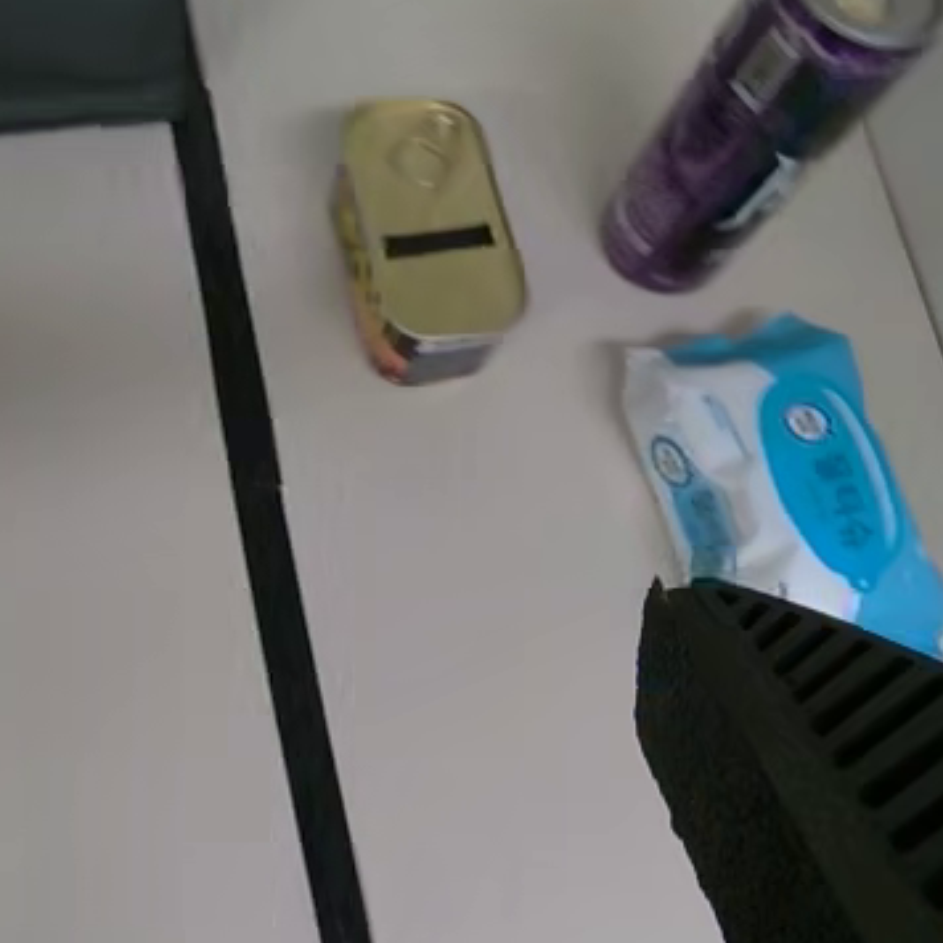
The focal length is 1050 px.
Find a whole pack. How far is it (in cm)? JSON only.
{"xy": [803, 483], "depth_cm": 37.2}
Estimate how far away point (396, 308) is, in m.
0.381
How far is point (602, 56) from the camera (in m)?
0.481
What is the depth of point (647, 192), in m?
0.406
